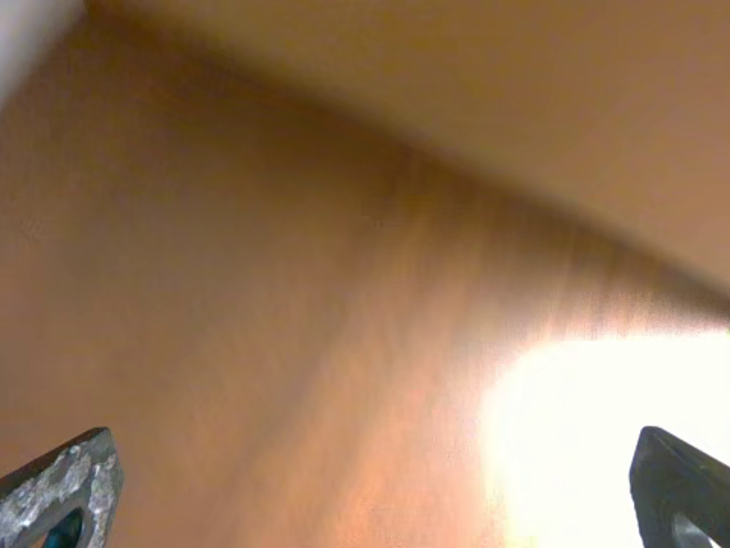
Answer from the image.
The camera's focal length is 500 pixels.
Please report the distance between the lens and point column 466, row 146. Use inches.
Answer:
Somewhere near 20.3 inches.
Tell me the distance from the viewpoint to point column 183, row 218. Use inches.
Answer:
It's roughly 19.5 inches from the lens.
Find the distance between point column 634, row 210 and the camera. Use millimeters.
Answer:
Point column 634, row 210 sits about 488 millimeters away.
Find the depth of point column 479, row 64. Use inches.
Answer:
About 16.4 inches.
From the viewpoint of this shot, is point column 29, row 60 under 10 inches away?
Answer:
no
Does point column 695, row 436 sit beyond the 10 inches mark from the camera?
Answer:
yes
